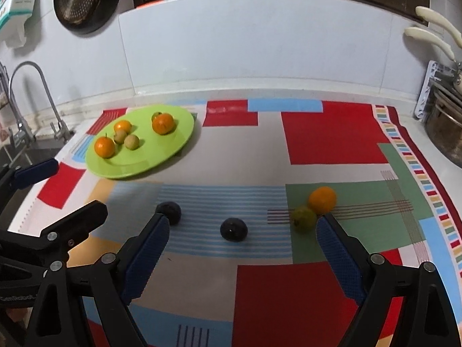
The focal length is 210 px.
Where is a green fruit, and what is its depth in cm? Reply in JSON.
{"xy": [303, 219], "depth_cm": 19.8}
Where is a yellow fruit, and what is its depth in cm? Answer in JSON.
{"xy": [322, 200], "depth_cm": 21.1}
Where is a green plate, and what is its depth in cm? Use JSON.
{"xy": [156, 148], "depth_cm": 32.6}
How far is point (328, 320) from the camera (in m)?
0.131
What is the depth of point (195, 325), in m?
0.136
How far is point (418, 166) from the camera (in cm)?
26.9
